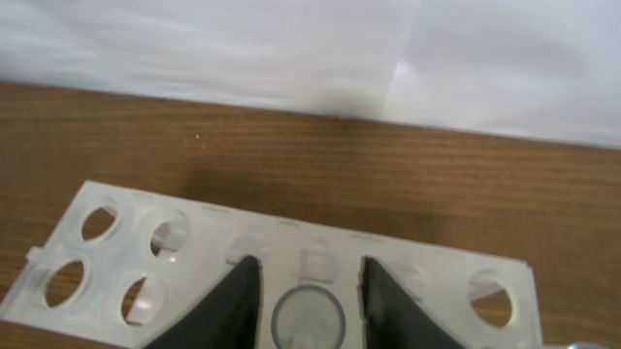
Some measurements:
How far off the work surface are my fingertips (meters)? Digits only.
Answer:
0.111
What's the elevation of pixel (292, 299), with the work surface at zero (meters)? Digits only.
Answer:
0.091
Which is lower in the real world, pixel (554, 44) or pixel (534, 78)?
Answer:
pixel (534, 78)
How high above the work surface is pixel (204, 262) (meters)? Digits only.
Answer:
0.090
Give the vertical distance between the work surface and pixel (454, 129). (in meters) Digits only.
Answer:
0.000
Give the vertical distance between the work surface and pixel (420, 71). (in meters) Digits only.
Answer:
0.057
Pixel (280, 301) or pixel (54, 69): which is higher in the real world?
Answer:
pixel (280, 301)
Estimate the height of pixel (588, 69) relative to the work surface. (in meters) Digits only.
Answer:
0.071
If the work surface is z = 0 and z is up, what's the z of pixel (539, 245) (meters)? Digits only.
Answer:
0.000
